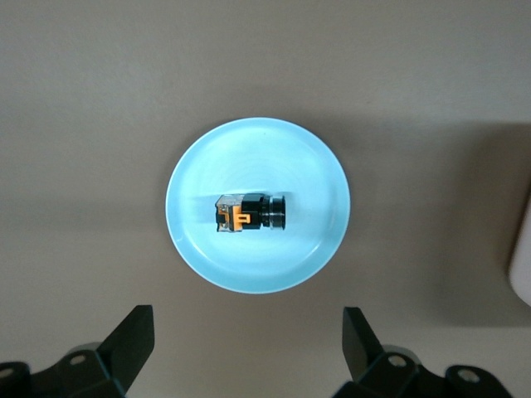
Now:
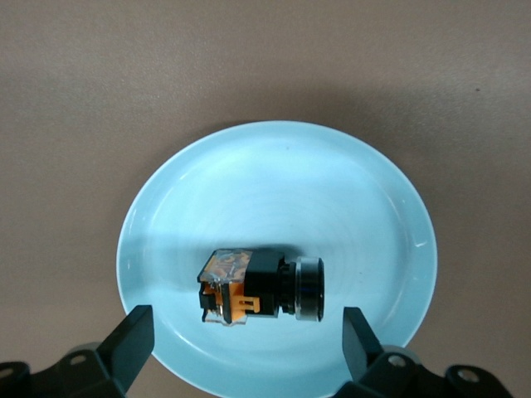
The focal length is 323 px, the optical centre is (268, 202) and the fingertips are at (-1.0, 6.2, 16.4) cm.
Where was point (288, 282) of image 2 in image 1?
[265, 207]
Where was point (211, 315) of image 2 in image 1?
[222, 228]
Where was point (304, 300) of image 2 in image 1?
[274, 217]
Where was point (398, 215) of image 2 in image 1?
[328, 174]
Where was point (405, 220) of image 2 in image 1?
[332, 177]
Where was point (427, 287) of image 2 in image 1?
[345, 214]
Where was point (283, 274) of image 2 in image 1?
[262, 204]
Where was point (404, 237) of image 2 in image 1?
[332, 187]
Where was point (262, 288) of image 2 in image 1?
[251, 209]
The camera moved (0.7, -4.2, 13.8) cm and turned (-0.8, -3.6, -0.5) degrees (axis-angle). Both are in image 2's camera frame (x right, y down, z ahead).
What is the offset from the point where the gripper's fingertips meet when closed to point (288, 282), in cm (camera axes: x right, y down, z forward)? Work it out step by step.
In image 1: (265, 207)
Lens distortion: small
With the camera's turn undone = (265, 207) rotated by (0.8, 3.6, 0.5) degrees = (285, 203)
Disparity in y = 203 − 282 = -79 px
Pixels from centre = 203 − 202 = 1 px
Depth = (focal length × move down − pixels from centre × move ahead) ÷ disparity = (323 × (-4.2) − 1 × 13.8) ÷ (-79) = (-1356.6 − 13.8) ÷ (-79) = -1370.4 ÷ (-79) = 17.3 cm
Right of the camera = (x − centre x) × depth ÷ focal length = (288 − 268) × 17.3 ÷ 323 = 1.1 cm
Down from the camera = (y − centre y) × depth ÷ focal length = (282 − 202) × 17.3 ÷ 323 = 4.3 cm
Offset = (right, down, depth) − fingertips = (1.1, 4.3, 17.3) − (-1.0, 6.2, 16.4) = (2.1, -1.9, 0.9) cm
If I closed now, would that point be between the fingertips? no
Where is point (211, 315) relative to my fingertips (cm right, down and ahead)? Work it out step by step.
In image 1: (222, 228)
Lens distortion: small
With the camera's turn undone = (222, 228) rotated by (0.8, 3.6, 0.5) degrees = (242, 223)
Disparity in y = 223 − 315 = -92 px
Pixels from centre = 223 − 202 = 21 px
Depth = (focal length × move down − pixels from centre × move ahead) ÷ disparity = (323 × (-4.2) − 21 × 13.8) ÷ (-92) = (-1356.6 − 289.8) ÷ (-92) = -1646.4 ÷ (-92) = 17.9 cm
Right of the camera = (x − centre x) × depth ÷ focal length = (211 − 268) × 17.9 ÷ 323 = -3.2 cm
Down from the camera = (y − centre y) × depth ÷ focal length = (315 − 202) × 17.9 ÷ 323 = 6.3 cm
Offset = (right, down, depth) − fingertips = (-3.2, 6.3, 17.9) − (-1.0, 6.2, 16.4) = (-2.2, 0.1, 1.5) cm
If I closed now, would that point be between the fingertips? maybe
